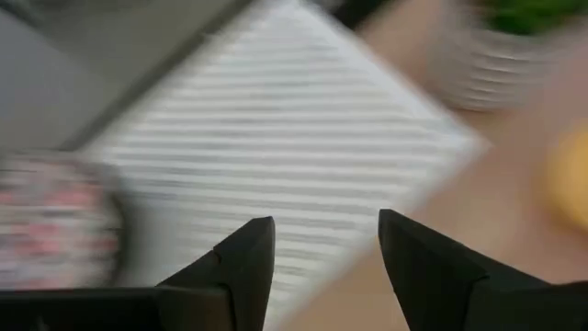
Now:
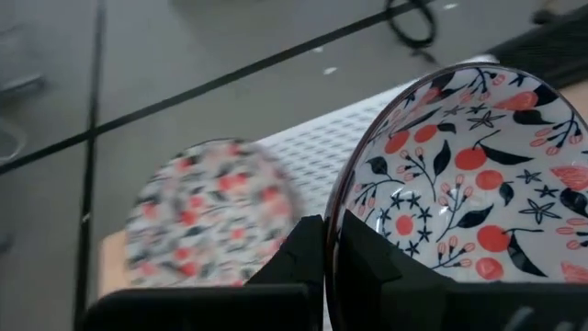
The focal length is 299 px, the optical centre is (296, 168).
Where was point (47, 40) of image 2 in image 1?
out of view
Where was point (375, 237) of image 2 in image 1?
on the gripper
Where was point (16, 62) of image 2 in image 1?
out of view
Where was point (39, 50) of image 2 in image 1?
out of view
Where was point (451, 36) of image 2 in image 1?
out of view
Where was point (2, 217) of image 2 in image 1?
out of view
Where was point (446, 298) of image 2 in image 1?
on the gripper
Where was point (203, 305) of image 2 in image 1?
on the gripper
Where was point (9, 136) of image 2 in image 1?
out of view
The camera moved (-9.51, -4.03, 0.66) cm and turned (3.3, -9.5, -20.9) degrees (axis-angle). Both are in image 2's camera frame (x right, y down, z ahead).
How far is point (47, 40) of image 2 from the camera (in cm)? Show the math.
Same point in image 1: out of view, so can't triangulate
Depth by eye ~ 228.1 cm
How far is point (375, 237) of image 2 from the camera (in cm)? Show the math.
Same point in image 1: it moves with the camera, so can't triangulate
Depth by eye ~ 8.1 cm
